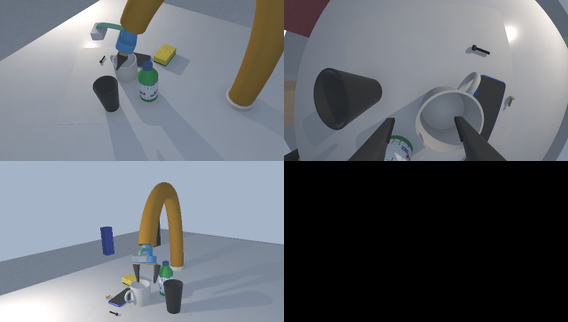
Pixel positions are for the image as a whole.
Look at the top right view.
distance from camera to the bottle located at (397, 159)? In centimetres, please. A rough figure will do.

13 centimetres.

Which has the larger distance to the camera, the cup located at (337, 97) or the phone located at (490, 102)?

The phone.

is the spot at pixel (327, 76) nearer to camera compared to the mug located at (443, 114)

Yes.

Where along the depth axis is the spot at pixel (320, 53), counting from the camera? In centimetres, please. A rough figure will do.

21 centimetres.

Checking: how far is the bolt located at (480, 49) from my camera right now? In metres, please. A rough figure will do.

0.19 metres.

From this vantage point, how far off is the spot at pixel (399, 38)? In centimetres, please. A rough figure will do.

20 centimetres.

